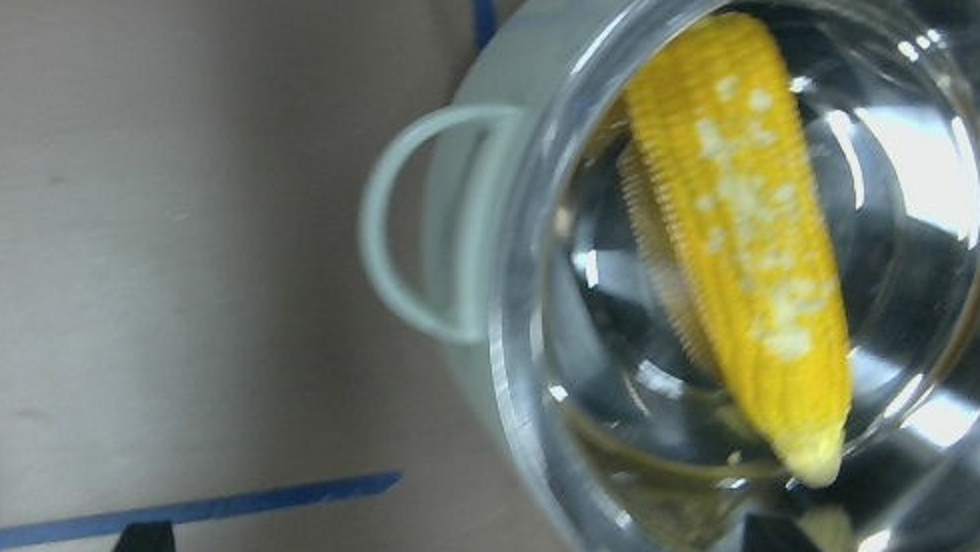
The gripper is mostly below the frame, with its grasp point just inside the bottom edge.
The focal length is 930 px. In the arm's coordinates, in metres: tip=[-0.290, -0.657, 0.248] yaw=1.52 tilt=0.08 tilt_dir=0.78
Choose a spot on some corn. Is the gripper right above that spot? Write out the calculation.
Corn: at (715, 119)
Spot straight below the gripper: (373, 246)
Error right in the image ≈ 0.120 m
Error up in the image ≈ 0.059 m
Image right, in the arm's axes = (cos(yaw), sin(yaw)) = (cos(1.52), sin(1.52)) = (0.051, 0.999)
Image up, in the arm's axes = (-sin(yaw), cos(yaw)) = (-0.999, 0.051)
Move = error right × image right + error up × image up = 0.120 × (0.051, 0.999) + 0.059 × (-0.999, 0.051) = (-0.053, 0.123) m
Target = tip + move = (-0.290, -0.657) + (-0.053, 0.123) = (-0.343, -0.534) m
Length of the move = √((-0.053)² + 0.123²) = 0.134 m
Lined up (within 0.02 m)? 0.134 ≥ 0.02, so no
